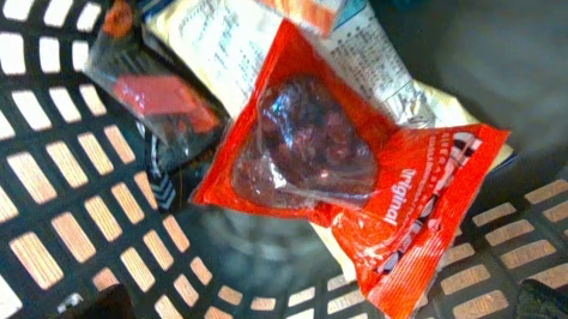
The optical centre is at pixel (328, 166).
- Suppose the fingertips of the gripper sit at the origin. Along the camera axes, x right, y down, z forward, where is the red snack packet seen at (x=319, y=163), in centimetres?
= (-0.3, -3.5, 10.2)
